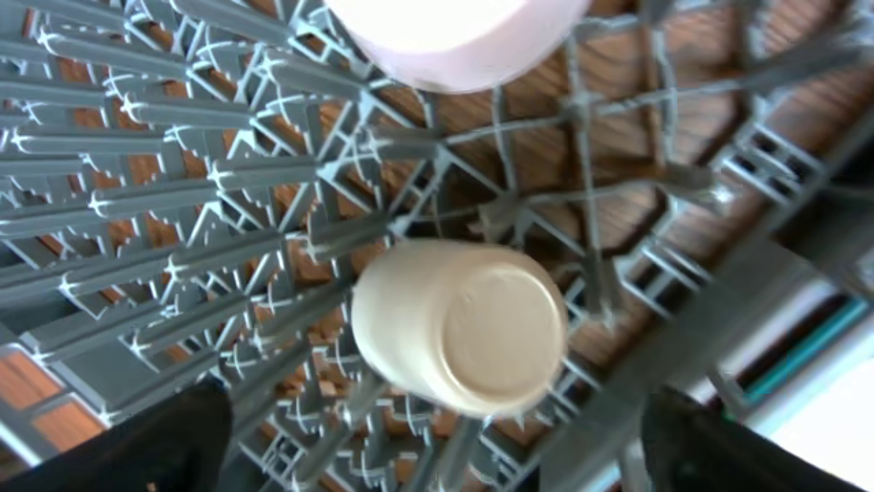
[request] Could you estimate how far the cup at (458, 325) is from the fingertips of the gripper, in cm? Format: JSON
[reply] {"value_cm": 5.1}
